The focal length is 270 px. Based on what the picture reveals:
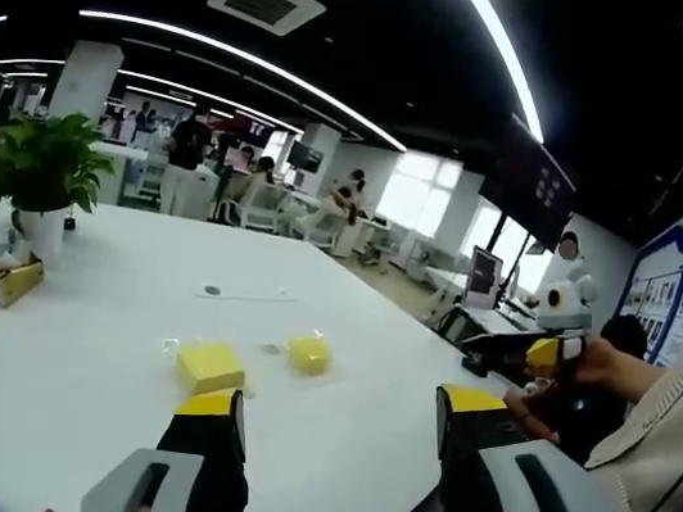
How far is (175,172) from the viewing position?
2.311 meters

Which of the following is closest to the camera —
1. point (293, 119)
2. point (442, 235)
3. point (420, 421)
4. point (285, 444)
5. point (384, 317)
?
point (285, 444)

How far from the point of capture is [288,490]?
0.227m

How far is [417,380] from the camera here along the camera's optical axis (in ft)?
1.905

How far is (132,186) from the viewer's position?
2.413 metres

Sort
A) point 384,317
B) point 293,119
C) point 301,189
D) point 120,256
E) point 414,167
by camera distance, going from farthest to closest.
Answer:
point 293,119, point 414,167, point 301,189, point 384,317, point 120,256

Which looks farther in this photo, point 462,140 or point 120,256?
point 462,140

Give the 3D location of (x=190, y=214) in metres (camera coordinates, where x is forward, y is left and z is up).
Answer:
(2.797, 1.752, 0.491)

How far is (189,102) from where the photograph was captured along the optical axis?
5090mm

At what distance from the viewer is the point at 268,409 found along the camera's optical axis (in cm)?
34.7

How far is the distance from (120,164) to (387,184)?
5.391 meters

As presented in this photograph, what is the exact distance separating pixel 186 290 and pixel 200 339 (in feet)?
0.571

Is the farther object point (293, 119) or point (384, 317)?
point (293, 119)

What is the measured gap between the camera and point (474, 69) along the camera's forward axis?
2.256 meters

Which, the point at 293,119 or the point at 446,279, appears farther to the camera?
the point at 293,119

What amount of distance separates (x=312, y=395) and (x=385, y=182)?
619.8 centimetres

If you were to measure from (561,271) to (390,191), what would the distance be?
13.201 feet

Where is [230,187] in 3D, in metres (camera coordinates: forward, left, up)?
(3.199, 1.413, 0.877)

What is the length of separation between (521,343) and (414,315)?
10.911 ft

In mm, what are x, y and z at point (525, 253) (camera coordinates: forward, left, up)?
(1702, -1380, 32)

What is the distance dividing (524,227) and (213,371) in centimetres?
112.0

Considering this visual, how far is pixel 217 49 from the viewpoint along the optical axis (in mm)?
3431

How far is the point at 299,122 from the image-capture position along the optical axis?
6.390 metres
